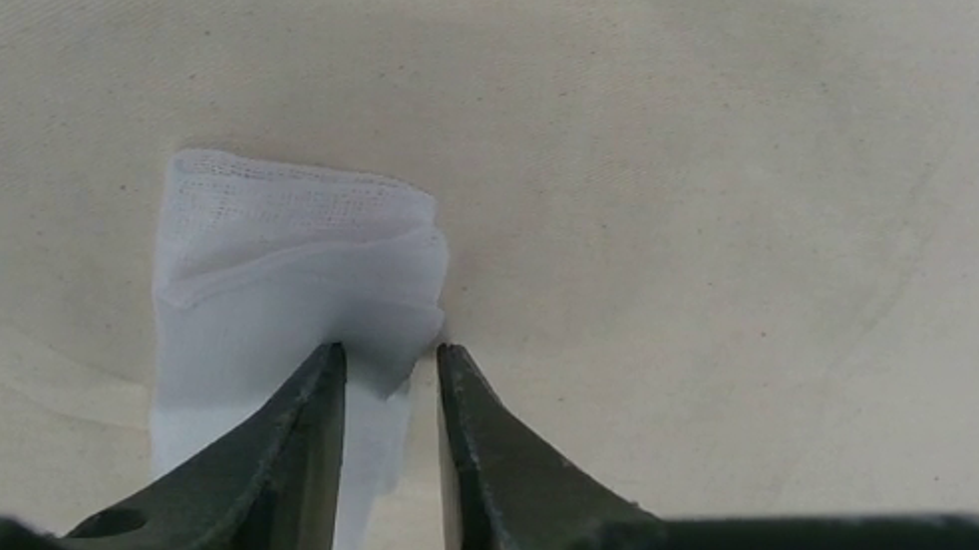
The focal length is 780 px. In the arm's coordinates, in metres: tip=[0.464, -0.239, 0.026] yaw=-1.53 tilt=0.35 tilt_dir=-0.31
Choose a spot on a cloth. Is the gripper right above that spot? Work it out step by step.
Cloth: pixel (284, 260)
Going straight down, the gripper lands at: (392, 351)
Gap right in the picture ≈ -0.018 m
Gap up in the picture ≈ 0.023 m
Picture right, in the arm's axes = (cos(yaw), sin(yaw)) = (cos(-1.53), sin(-1.53)) = (0.041, -0.999)
Picture up, in the arm's axes = (-sin(yaw), cos(yaw)) = (0.999, 0.041)
Move = gap right × picture right + gap up × picture up = -0.018 × (0.041, -0.999) + 0.023 × (0.999, 0.041) = (0.022, 0.019) m
Goal = tip + move = (0.464, -0.239) + (0.022, 0.019) = (0.486, -0.220) m
Distance to move = √(0.022² + 0.019²) = 0.029 m
Lined up (within 0.02 m)? 0.029 ≥ 0.02, so no
